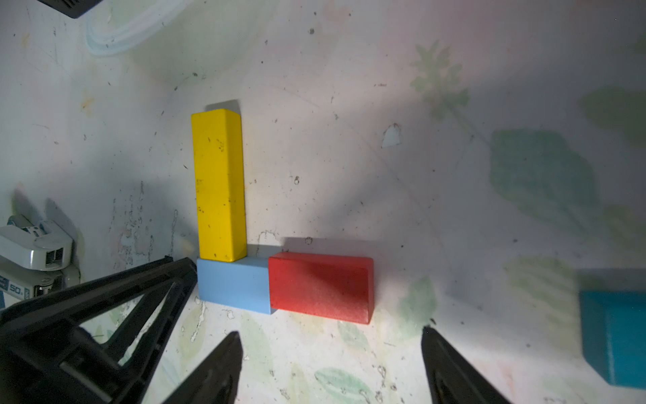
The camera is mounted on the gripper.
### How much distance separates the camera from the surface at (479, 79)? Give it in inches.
It's about 4.0 in away.

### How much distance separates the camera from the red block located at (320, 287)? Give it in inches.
It's about 4.8 in away.

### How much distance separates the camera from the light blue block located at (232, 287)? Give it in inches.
It's about 5.7 in away.

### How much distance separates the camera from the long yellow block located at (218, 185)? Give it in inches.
It's about 5.6 in away.

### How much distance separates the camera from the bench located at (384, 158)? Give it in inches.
It's about 4.7 in away.

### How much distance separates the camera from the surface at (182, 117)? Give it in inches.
It's about 6.7 in away.

